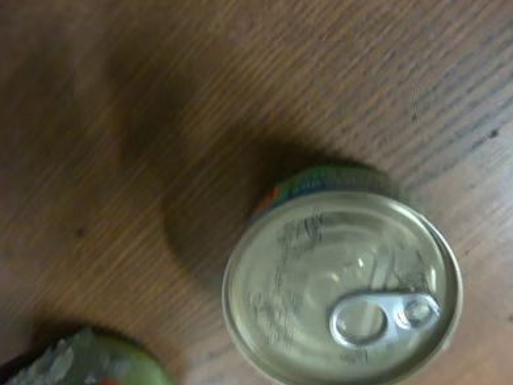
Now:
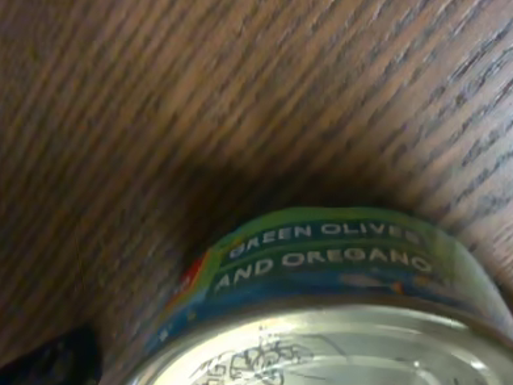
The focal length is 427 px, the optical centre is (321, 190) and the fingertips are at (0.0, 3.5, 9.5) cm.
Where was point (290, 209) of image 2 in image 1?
[324, 166]
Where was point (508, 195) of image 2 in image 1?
[438, 171]
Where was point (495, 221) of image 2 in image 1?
[431, 186]
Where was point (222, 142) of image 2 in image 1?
[290, 129]
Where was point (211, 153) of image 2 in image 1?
[284, 133]
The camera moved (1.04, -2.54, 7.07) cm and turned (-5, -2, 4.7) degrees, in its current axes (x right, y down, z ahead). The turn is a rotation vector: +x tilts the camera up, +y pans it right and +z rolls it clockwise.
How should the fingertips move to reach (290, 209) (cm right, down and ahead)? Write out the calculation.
Same point in image 1: (324, 166)
Lens distortion: small
Corrected for the turn = (324, 166) rotated by (5, 2, -4.7) degrees = (335, 128)
Disparity in y = 128 - 209 = -81 px
Pixels from centre = 128 - 190 = -62 px
Depth = (focal length × move down - pixels from centre × move ahead) / disparity = (427 × (-2.54) - (-62) × 7.07) / (-81) = (-1084.58 - (-438.34)) / (-81) = -646.24 / (-81) = 8.0 cm
Right of the camera = (x - centre x) × depth / focal length = (290 - 321) × 8.0 / 427 = -0.6 cm
Down from the camera = (y - centre y) × depth / focal length = (209 - 190) × 8.0 / 427 = 0.4 cm
Offset = (right, down, depth) - fingertips = (-0.6, 0.4, 8.0) - (0.0, 3.5, 9.5) = (-0.6, -3.1, -1.5) cm
Would closing now pinch that exact spot? no
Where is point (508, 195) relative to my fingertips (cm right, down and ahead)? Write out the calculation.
Same point in image 1: (438, 171)
Lens distortion: small
Corrected for the turn = (438, 171) rotated by (5, 2, -4.7) degrees = (452, 123)
Disparity in y = 123 - 195 = -72 px
Pixels from centre = 123 - 190 = -67 px
Depth = (focal length × move down - pixels from centre × move ahead) / disparity = (427 × (-2.54) - (-67) × 7.07) / (-72) = (-1084.58 - (-473.69)) / (-72) = -610.89 / (-72) = 8.5 cm
Right of the camera = (x - centre x) × depth / focal length = (508 - 321) × 8.5 / 427 = 3.7 cm
Down from the camera = (y - centre y) × depth / focal length = (195 - 190) × 8.5 / 427 = 0.1 cm
Offset = (right, down, depth) - fingertips = (3.7, 0.1, 8.5) - (0.0, 3.5, 9.5) = (3.7, -3.4, -1.0) cm
Would closing now pinch that exact spot? no
